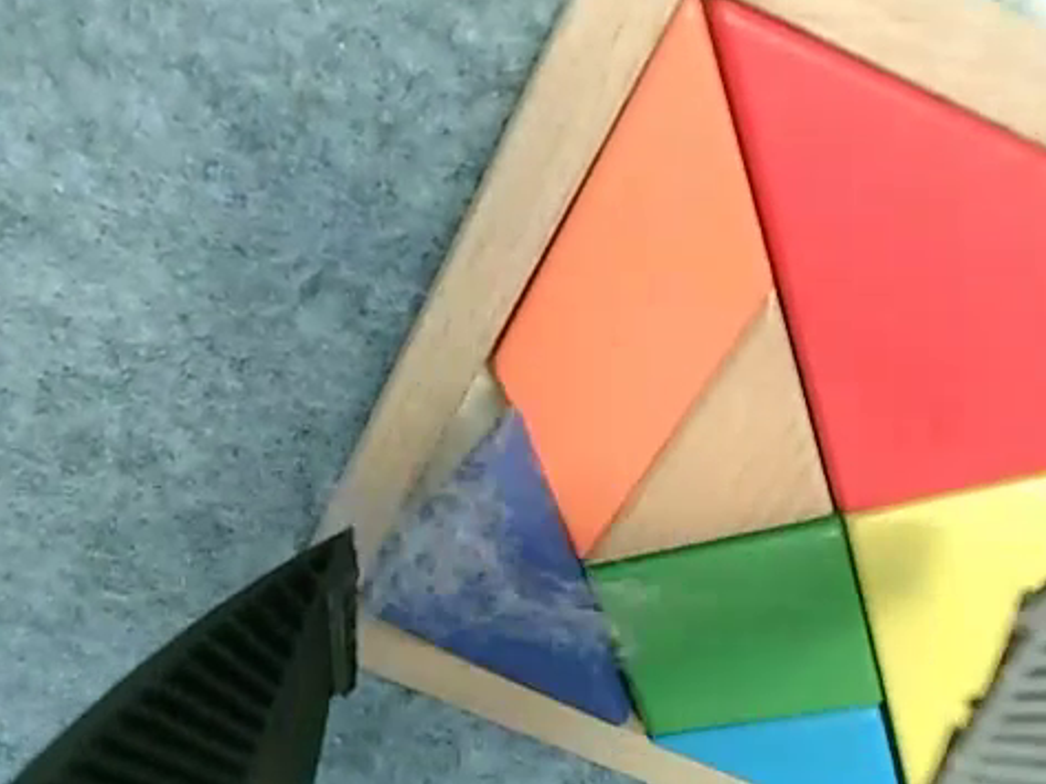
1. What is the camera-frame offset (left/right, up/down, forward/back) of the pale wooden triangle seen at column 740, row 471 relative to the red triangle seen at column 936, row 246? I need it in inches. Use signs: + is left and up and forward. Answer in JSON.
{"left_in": 0.6, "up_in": -1.1, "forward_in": 0.7}
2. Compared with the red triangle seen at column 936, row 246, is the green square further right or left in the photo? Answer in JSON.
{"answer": "left"}
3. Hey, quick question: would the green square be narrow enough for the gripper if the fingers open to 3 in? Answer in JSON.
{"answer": true}
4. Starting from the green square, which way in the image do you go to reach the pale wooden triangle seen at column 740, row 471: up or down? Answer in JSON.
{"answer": "up"}
